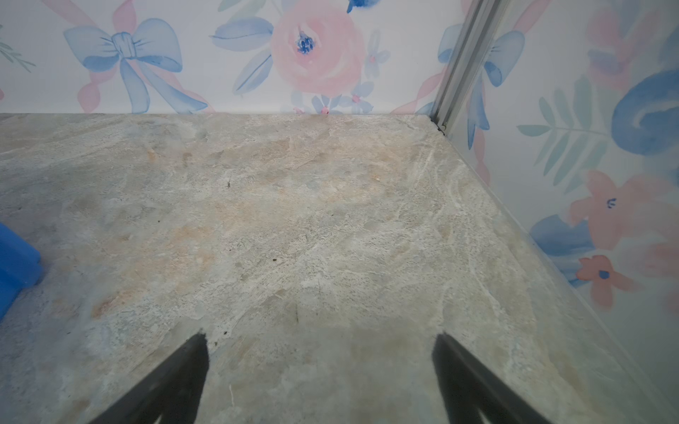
**Question:** Who is nearer to the camera, the surface at (512, 119) or the surface at (42, 308)?
**Answer:** Closer: the surface at (42, 308)

**Question:** Which object, the surface at (145, 323) or the surface at (511, 57), has more distance to the camera?
**Answer:** It would be the surface at (511, 57).

**Question:** The surface at (508, 365) is how far from the camera?
**Answer:** Its depth is about 17 cm.

**Question:** Give me the direct distance from the surface at (512, 119) to the surface at (511, 57).
**Answer:** 8 cm or so.

**Question:** Estimate depth: the surface at (312, 374).
**Answer:** 16 cm.

